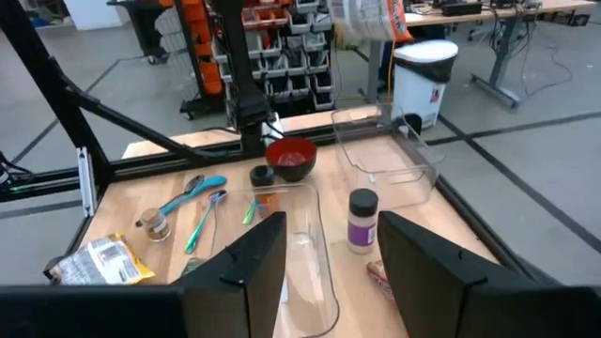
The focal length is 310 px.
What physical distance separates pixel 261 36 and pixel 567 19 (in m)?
2.409

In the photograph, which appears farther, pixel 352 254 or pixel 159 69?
pixel 159 69

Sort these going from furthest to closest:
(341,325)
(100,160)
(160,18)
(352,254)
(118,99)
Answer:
(118,99), (160,18), (100,160), (352,254), (341,325)

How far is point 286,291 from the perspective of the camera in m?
0.472

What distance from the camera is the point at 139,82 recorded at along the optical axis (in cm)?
360.8

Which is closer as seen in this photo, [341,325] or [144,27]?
[341,325]

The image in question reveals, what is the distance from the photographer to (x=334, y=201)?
0.626 m

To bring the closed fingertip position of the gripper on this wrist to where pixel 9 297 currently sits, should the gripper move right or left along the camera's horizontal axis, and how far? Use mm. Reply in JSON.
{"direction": "left", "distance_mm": 44}

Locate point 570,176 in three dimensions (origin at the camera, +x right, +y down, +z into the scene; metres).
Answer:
(1.648, 0.038, 1.838)

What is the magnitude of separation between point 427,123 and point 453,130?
8.10 inches

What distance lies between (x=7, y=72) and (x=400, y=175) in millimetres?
5704

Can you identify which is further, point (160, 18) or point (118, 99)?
point (118, 99)

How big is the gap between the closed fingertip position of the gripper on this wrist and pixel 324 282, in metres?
0.404

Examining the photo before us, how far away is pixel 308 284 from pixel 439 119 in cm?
240.4

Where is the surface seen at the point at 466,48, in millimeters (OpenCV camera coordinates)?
(2131, -1590, 3897)

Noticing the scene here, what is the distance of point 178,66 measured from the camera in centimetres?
266.2

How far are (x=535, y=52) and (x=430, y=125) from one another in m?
2.346

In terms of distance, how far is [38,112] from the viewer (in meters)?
3.096

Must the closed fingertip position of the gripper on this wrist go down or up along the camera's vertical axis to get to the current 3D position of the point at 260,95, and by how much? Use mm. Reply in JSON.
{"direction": "up", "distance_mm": 193}

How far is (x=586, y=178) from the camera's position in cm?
181.3

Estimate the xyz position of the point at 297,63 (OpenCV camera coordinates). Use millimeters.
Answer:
(-37, -815, 2296)

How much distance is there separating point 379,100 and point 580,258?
177.9 cm

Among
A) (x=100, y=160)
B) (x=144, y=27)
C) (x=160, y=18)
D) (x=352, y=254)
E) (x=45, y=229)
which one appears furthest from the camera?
(x=144, y=27)

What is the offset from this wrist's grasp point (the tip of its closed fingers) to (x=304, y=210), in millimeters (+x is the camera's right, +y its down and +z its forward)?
(-5, 62, 500)

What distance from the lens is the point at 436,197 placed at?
1.996 ft

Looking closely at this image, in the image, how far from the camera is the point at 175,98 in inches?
123.78

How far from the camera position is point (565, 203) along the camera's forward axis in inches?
65.69
